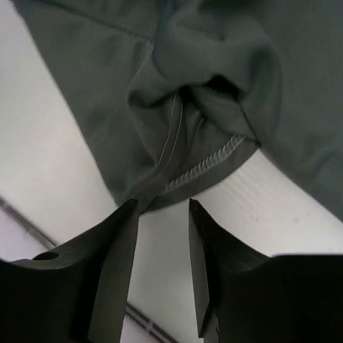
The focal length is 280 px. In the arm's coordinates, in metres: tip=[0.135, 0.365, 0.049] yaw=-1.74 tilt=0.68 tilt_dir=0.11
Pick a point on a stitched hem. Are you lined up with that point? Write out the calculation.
Stitched hem: pixel (203, 166)
Where the gripper would land if lowered vertically: (174, 191)
Offset right in the picture ≈ 0.017 m
Offset up in the picture ≈ 0.017 m
Picture right, in the arm's axes = (cos(yaw), sin(yaw)) = (cos(-1.74), sin(-1.74)) = (-0.168, -0.986)
Picture up, in the arm's axes = (-sin(yaw), cos(yaw)) = (0.986, -0.168)
Move = offset right × picture right + offset up × picture up = 0.017 × (-0.168, -0.986) + 0.017 × (0.986, -0.168) = (0.014, -0.020) m
Target = tip + move = (0.135, 0.365) + (0.014, -0.020) = (0.149, 0.345) m
Distance to move = √(0.014² + (-0.020)²) = 0.024 m
Lined up (within 0.02 m)? 0.024 ≥ 0.02, so no
